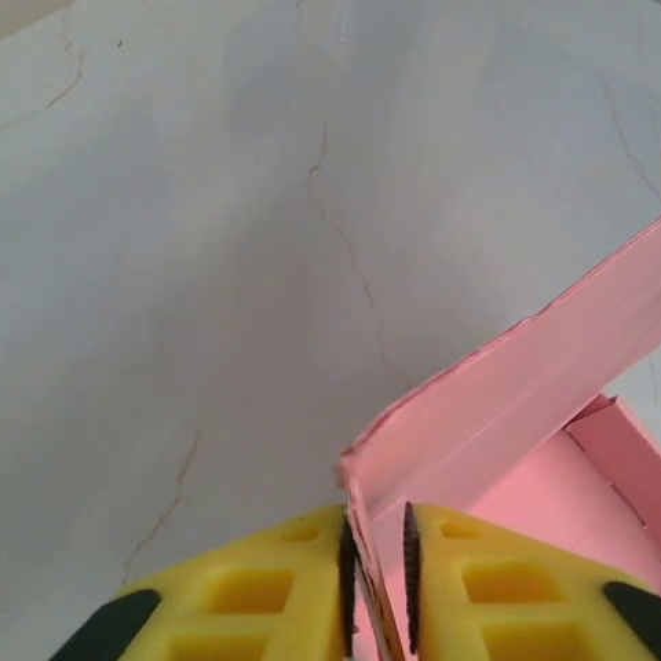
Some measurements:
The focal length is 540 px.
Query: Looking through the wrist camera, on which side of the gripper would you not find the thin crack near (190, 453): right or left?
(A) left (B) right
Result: (B) right
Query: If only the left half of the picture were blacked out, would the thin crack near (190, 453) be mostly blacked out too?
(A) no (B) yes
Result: (B) yes
